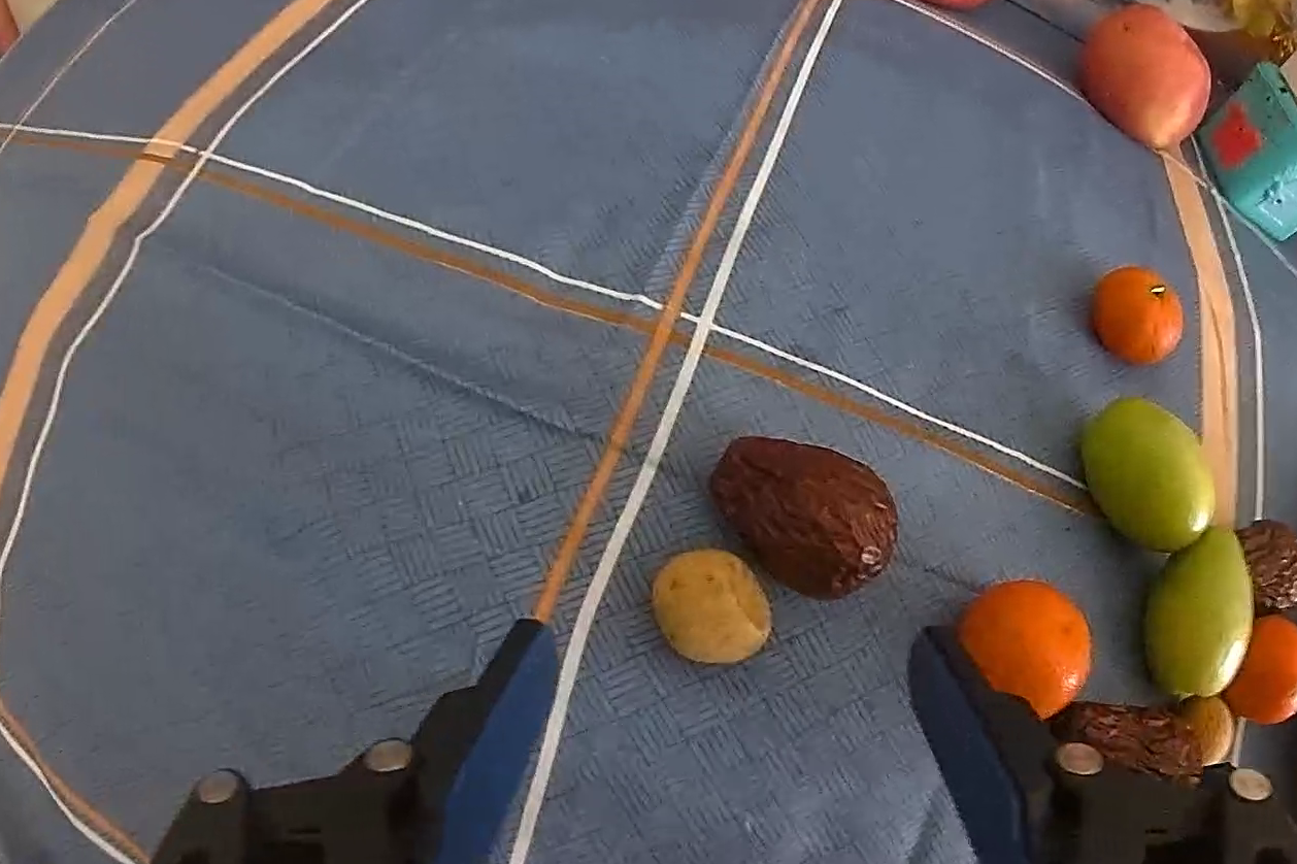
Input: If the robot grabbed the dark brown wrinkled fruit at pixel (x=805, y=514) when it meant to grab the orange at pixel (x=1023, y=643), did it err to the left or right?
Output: Left
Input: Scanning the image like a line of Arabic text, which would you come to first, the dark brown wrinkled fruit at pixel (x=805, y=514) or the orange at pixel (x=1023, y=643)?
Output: The orange
